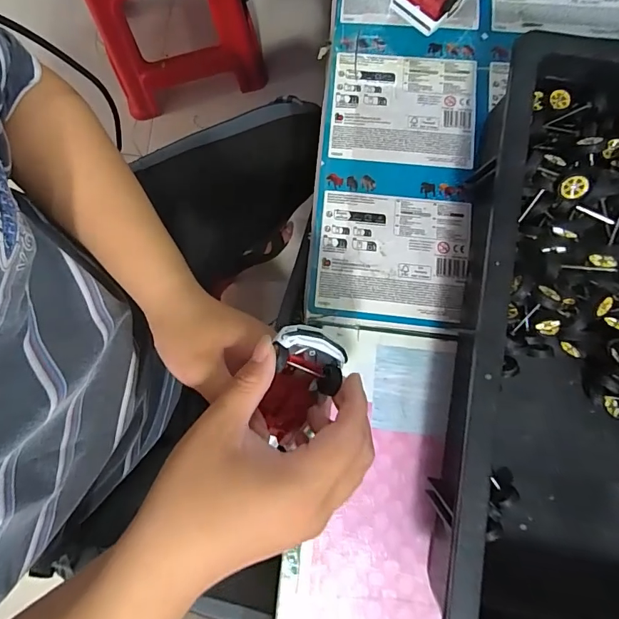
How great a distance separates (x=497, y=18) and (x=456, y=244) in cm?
23.1

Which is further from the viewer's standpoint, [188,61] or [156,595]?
[188,61]

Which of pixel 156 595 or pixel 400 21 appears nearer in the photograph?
pixel 156 595

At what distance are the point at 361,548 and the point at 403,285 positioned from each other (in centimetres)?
22.0

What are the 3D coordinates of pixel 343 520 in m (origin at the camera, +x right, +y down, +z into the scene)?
(0.024, 0.169, 0.388)

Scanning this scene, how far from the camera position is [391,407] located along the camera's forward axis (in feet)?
1.275

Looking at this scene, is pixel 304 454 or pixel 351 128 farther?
pixel 351 128

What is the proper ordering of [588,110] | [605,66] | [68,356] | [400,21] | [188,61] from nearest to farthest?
[68,356], [605,66], [588,110], [400,21], [188,61]

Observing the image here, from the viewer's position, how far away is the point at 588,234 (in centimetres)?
32.3

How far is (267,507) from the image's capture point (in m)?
0.227

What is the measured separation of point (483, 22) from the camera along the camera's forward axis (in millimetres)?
388

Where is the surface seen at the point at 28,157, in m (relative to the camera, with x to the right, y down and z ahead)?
(-0.215, -0.116, 0.278)

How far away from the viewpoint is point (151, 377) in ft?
1.253

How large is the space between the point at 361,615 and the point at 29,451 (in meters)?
0.291

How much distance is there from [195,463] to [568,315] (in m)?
0.273

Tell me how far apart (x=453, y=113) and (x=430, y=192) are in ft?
0.265

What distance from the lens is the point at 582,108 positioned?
337 millimetres

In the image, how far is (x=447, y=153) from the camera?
1.270ft

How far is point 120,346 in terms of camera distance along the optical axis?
327 mm

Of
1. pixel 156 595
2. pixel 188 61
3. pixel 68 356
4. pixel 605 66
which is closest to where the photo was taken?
pixel 156 595

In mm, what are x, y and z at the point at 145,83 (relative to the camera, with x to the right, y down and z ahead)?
(-408, -564, 908)

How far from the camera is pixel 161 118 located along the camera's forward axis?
104.7 centimetres

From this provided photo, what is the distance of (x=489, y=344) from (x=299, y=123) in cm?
36.1
